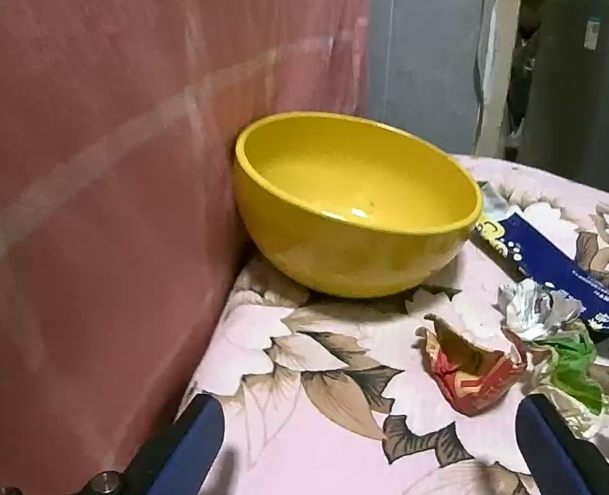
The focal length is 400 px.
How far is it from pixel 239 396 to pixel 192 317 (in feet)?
0.16

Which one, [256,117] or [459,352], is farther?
[256,117]

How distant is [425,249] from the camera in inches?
6.91

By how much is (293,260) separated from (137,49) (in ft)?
0.39

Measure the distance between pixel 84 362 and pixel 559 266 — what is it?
0.25 metres

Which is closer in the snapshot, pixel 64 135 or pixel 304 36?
pixel 64 135

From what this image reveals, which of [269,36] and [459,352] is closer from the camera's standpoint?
[459,352]

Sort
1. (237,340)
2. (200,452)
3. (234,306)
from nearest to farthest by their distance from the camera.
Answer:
(200,452)
(237,340)
(234,306)

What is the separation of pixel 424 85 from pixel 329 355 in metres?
0.55

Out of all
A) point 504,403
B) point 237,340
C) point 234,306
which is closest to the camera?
point 504,403

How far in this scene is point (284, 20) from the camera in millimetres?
227

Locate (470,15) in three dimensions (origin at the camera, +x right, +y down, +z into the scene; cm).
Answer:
(23.9, -37.0, 51.0)

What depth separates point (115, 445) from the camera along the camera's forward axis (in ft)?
0.42

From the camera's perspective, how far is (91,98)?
0.307 ft

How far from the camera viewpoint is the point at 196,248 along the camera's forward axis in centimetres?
18.3

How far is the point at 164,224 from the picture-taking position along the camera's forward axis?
0.496ft

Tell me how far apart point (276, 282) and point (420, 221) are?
0.346 feet

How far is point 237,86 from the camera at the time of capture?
19.2 centimetres

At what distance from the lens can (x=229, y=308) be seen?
212 mm

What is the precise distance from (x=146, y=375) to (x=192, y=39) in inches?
5.25

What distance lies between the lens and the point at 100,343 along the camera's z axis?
119 mm

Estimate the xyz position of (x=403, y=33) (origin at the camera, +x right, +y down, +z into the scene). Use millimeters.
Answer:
(141, -338, 550)

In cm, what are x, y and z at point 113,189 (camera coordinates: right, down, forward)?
(-6.0, -1.9, 11.5)
